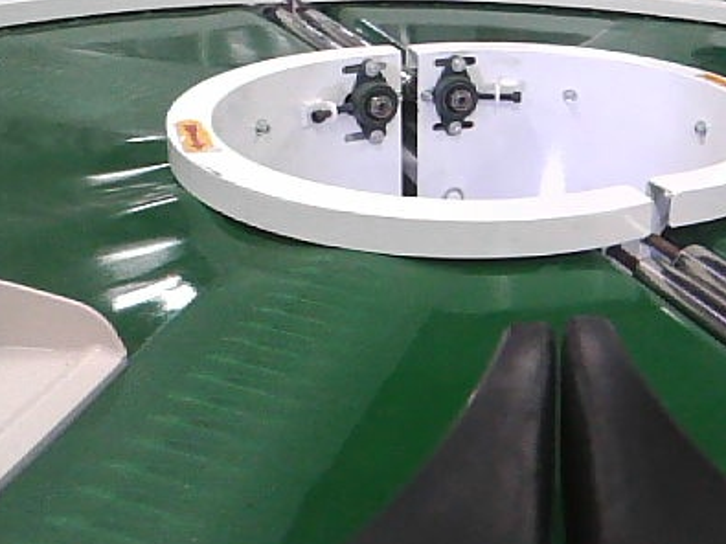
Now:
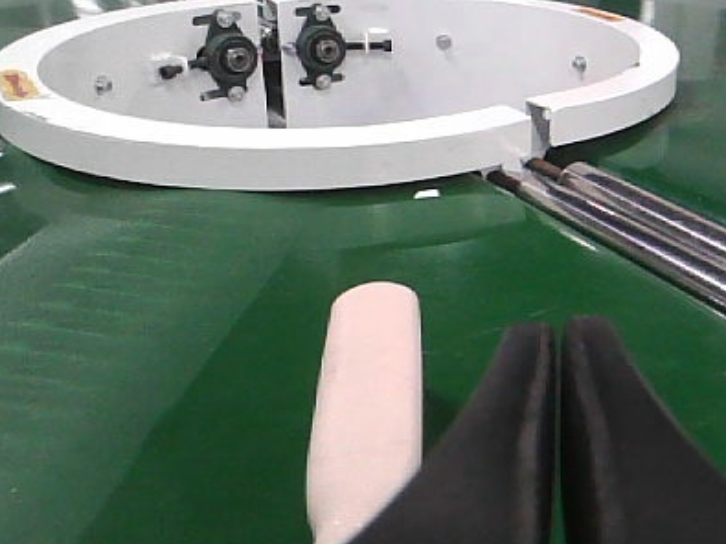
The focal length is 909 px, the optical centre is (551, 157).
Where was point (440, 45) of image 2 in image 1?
[566, 98]
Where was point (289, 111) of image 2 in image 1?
[421, 152]
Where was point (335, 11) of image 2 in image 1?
[470, 63]
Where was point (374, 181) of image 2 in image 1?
[503, 253]
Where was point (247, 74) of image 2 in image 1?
[387, 120]
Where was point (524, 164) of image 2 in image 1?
[643, 240]
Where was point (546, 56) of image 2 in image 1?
[668, 118]
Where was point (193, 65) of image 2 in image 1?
[341, 110]
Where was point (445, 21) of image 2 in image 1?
[572, 77]
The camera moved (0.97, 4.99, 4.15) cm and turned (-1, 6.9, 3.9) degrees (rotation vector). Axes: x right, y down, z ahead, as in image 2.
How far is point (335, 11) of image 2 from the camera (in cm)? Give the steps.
Same point in image 1: (470, 63)
Lens distortion: small
Without the rotation = (470, 63) rotated by (1, -6.9, -3.9) degrees = (351, 55)
Shift in y = 55 − 11 = 44 px
Pixels from centre = 55 − 157 = -102 px
Depth = (focal length × move down − pixels from centre × move ahead) ÷ shift = (909 × 4.99 − (-102) × 4.15) ÷ 44 = (4535.91 − (-423.3)) ÷ 44 = 4959.21 ÷ 44 = 112.7 cm
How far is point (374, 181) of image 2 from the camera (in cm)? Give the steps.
Same point in image 1: (503, 253)
Lens distortion: small
Without the rotation = (503, 253) rotated by (1, -6.9, -3.9) degrees = (398, 245)
Shift in y = 245 − 181 = 64 px
Pixels from centre = 245 − 157 = 88 px
Depth = (focal length × move down − pixels from centre × move ahead) ÷ shift = (909 × 4.99 − 88 × 4.15) ÷ 64 = (4535.91 − 365.2) ÷ 64 = 4170.71 ÷ 64 = 65.2 cm
